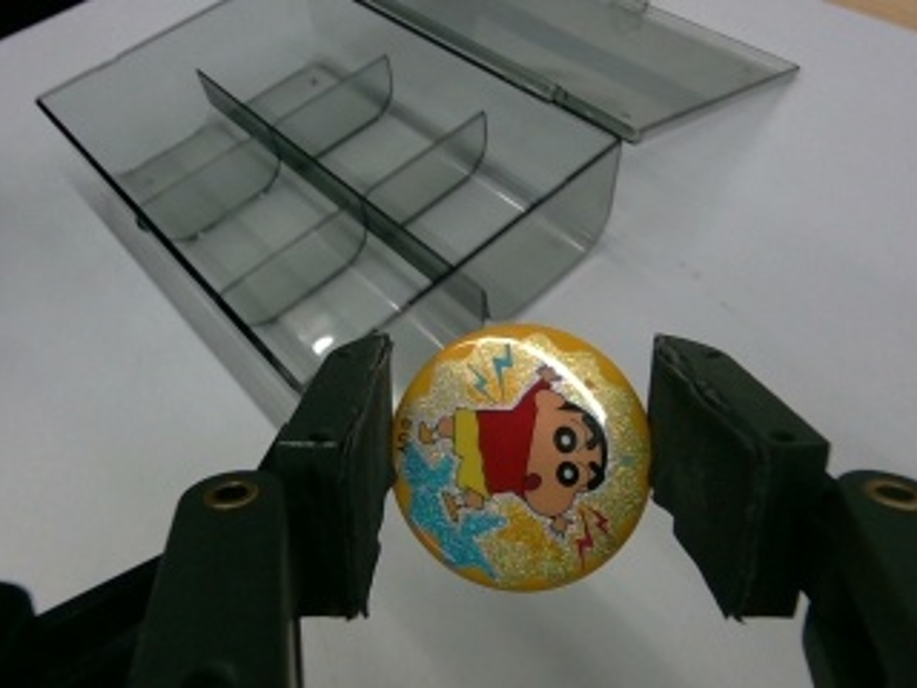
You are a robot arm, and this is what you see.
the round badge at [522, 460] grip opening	3.7 cm.
